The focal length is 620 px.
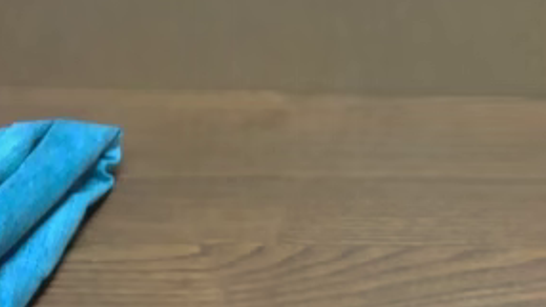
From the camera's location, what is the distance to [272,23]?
59.9cm

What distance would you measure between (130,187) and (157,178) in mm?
20

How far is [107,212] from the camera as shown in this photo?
44.9cm

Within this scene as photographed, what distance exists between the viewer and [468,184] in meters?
0.454

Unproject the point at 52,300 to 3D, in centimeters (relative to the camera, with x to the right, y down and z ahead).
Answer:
(-11.9, 8.2, 37.4)

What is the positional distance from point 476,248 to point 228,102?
0.981 ft

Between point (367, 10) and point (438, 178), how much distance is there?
0.196 metres

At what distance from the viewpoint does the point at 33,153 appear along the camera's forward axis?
0.429 m

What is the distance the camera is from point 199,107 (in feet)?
1.964

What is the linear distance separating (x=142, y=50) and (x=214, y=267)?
303mm

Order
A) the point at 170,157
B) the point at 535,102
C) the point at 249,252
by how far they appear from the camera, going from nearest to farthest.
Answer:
the point at 249,252 → the point at 170,157 → the point at 535,102

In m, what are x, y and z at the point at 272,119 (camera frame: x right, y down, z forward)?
(0.002, -0.031, 0.572)

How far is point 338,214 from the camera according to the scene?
0.431m

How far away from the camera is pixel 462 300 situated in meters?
0.344

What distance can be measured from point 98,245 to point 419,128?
0.277 metres

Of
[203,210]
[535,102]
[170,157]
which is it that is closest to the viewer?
[203,210]

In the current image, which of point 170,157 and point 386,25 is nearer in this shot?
point 170,157

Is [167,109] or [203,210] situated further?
[167,109]

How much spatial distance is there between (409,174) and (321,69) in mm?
180

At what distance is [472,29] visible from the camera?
576mm

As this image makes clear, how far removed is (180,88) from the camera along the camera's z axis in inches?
25.17

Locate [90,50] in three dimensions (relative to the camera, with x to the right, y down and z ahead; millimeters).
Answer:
(-165, -96, 633)

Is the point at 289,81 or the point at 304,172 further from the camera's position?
the point at 289,81
